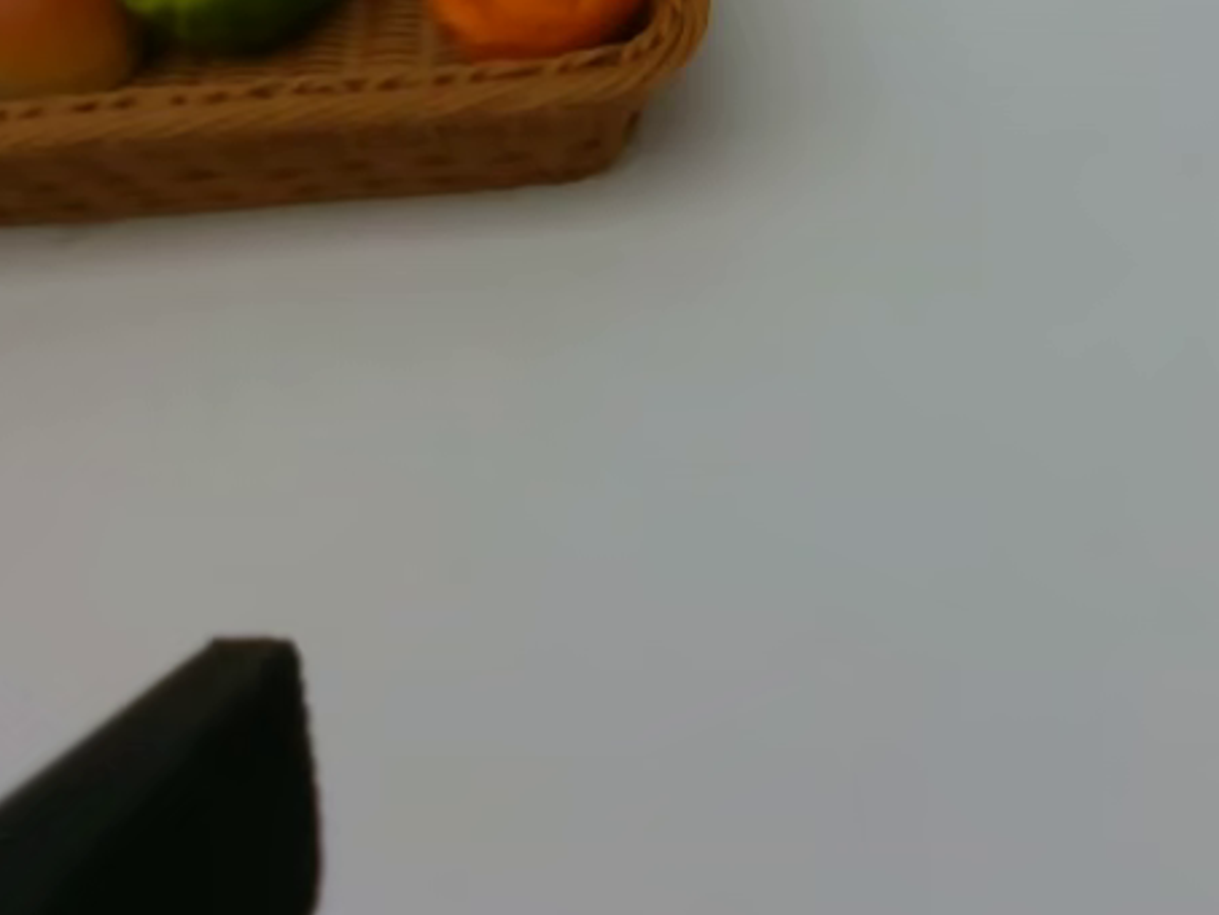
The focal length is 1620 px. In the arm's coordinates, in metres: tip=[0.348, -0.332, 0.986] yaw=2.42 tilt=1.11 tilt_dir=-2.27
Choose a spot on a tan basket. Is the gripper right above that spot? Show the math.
Tan basket: at (370, 108)
Where the gripper would land: below the image
Gap right in the image ~ -0.142 m
Gap up in the image ~ 0.305 m
Image right, in the arm's axes = (cos(yaw), sin(yaw)) = (cos(2.42), sin(2.42)) = (-0.751, 0.661)
Image up, in the arm's axes = (-sin(yaw), cos(yaw)) = (-0.661, -0.751)
Move = gap right * image right + gap up * image up = -0.142 * (-0.751, 0.661) + 0.305 * (-0.661, -0.751) = (-0.095, -0.323) m
Target = tip + move = (0.348, -0.332) + (-0.095, -0.323) = (0.253, -0.655) m
Length of the move = sqrt((-0.095)**2 + (-0.323)**2) = 0.337 m
Lined up (within 0.02 m)? 0.337 >= 0.02, so no
